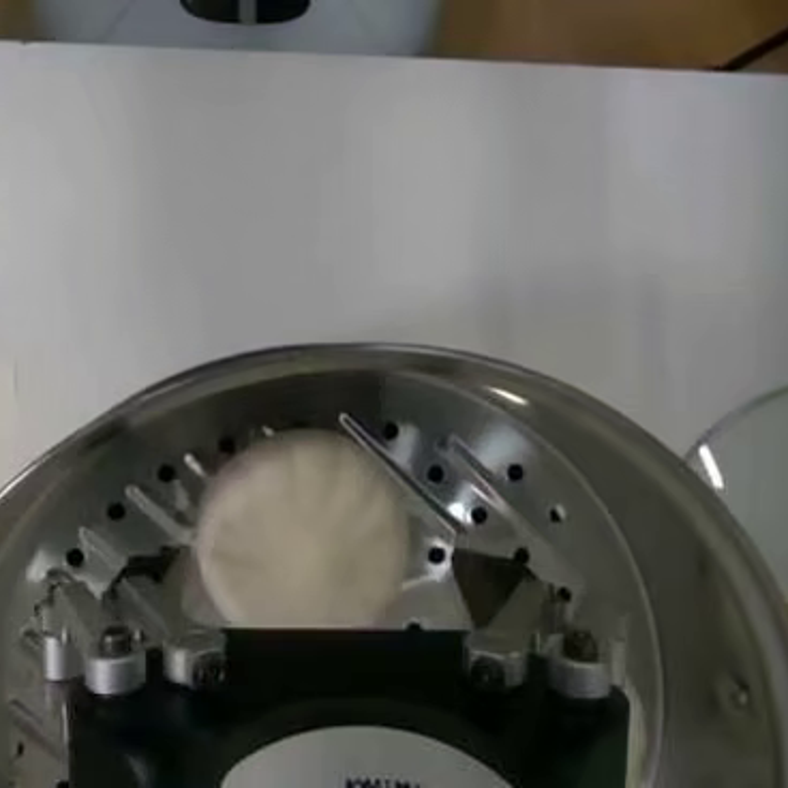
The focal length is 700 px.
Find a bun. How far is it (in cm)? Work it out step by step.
Location: (298, 536)
Opposite edges: (198, 527), (410, 527)
Span in pixels = 410 - 198 = 212 px
True span ≈ 7.2 cm
Distance from the camera = focal length × true span / span in pixels = 700 × 7.2 / 212 = 23.8 cm
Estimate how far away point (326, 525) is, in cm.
22.5
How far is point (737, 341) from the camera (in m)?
0.451
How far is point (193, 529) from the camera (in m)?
0.259
